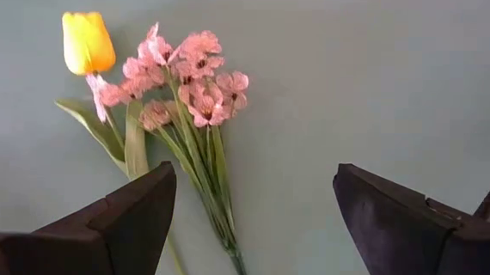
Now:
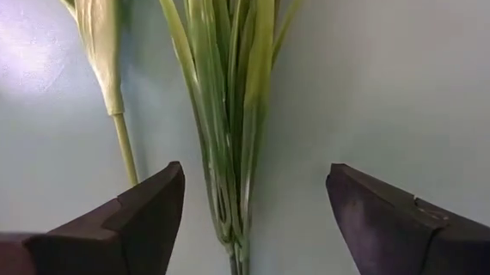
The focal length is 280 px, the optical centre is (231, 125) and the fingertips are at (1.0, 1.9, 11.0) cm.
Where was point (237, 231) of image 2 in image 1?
[233, 243]
